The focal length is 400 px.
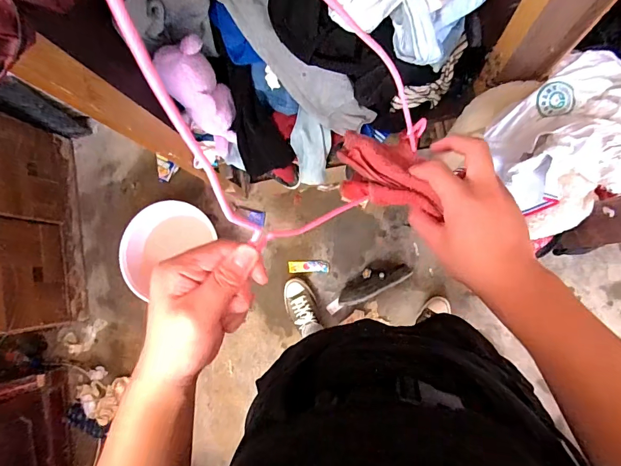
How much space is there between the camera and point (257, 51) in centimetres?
87.4

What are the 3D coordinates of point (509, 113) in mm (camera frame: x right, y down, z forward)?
(332, -199, 671)

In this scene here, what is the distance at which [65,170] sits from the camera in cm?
156.6

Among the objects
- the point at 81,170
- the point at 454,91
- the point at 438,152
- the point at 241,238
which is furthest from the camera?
the point at 81,170

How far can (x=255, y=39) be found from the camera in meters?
0.859

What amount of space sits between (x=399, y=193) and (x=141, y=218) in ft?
3.978

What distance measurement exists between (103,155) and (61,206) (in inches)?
9.91

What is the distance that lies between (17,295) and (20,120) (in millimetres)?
629

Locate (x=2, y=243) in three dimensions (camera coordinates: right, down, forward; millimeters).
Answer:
(-962, 34, 1257)

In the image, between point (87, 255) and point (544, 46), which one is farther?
point (87, 255)

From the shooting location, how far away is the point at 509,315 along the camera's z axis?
35.6 centimetres

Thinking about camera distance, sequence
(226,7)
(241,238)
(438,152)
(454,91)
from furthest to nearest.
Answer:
(241,238), (454,91), (226,7), (438,152)

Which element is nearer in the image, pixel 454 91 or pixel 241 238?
pixel 454 91

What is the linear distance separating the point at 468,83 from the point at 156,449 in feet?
3.091

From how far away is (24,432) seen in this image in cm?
136.8

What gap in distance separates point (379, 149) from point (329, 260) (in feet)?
3.384

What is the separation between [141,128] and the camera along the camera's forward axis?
828mm

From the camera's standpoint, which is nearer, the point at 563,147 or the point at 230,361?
the point at 563,147

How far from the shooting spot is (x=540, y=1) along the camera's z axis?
593 millimetres

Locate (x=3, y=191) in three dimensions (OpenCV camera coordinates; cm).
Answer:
(-99.3, -13.5, 130.2)

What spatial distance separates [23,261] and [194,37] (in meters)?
0.991

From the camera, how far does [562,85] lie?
2.068 feet

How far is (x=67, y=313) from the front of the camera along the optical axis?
1504mm
